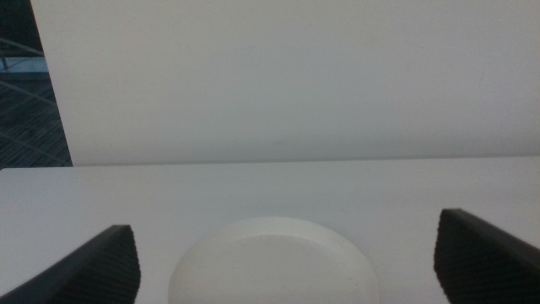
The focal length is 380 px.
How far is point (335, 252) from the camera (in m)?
0.413
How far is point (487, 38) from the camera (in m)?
0.595
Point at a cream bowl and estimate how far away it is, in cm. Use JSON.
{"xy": [274, 262], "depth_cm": 40.4}
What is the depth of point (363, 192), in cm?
52.9
